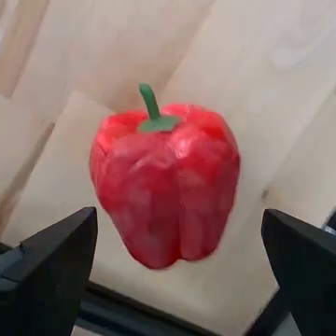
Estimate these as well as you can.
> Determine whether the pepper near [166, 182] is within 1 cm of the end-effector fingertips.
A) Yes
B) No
B
